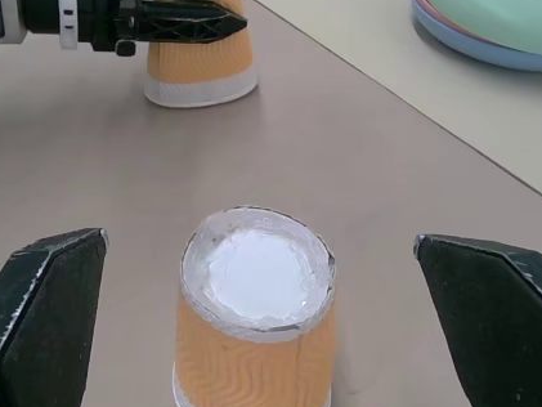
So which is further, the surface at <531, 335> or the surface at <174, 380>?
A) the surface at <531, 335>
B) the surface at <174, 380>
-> B
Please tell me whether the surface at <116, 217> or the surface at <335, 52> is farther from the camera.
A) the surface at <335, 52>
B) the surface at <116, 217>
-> A
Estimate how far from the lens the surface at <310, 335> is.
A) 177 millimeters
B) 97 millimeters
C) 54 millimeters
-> A
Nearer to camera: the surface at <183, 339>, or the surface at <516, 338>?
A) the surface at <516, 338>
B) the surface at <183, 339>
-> A
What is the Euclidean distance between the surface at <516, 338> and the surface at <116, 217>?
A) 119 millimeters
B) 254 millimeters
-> B
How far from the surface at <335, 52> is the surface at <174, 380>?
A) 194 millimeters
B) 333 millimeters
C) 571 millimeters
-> B
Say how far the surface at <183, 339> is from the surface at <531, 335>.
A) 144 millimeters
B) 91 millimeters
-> A
